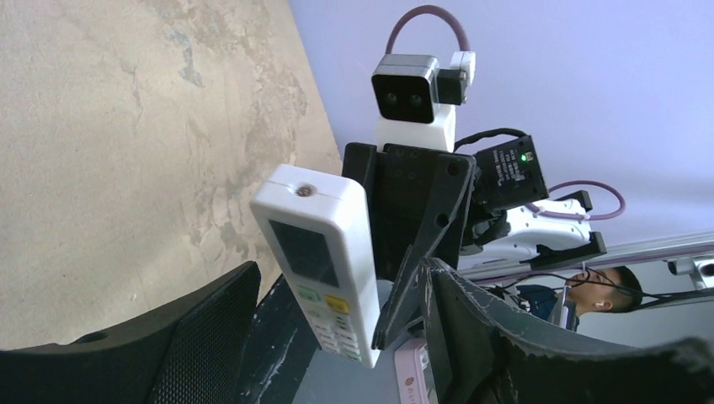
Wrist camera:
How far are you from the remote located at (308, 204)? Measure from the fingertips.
4.4 cm
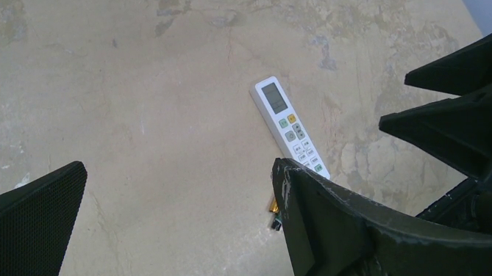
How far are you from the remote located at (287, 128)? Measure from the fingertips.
27.4 cm
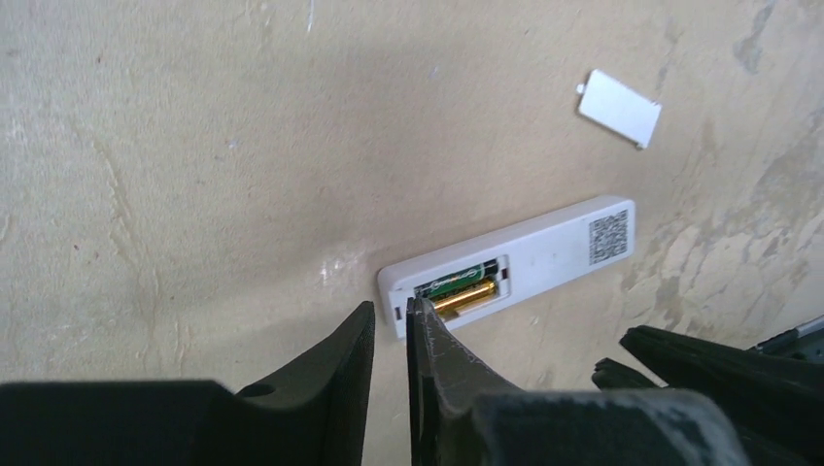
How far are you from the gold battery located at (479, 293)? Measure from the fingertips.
6.6 cm
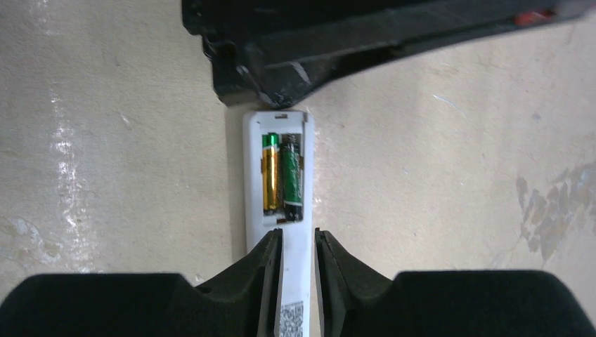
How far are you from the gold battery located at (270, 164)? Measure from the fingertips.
3.6 cm
